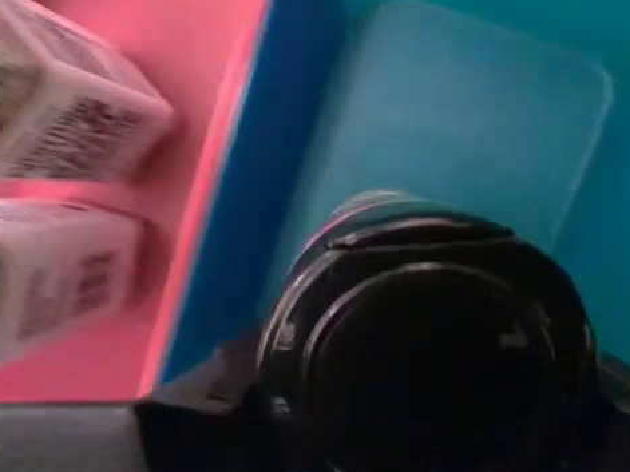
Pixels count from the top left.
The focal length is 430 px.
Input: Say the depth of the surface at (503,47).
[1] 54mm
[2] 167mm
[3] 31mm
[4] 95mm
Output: [2]
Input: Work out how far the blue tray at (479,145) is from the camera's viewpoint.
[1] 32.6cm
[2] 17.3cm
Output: [2]
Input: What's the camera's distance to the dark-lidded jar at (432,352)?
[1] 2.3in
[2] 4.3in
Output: [1]
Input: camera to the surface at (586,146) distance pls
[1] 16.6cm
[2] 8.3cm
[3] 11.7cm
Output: [1]
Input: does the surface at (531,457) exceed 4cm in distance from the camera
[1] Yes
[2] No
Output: [1]
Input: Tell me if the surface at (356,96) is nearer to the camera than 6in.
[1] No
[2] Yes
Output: [1]
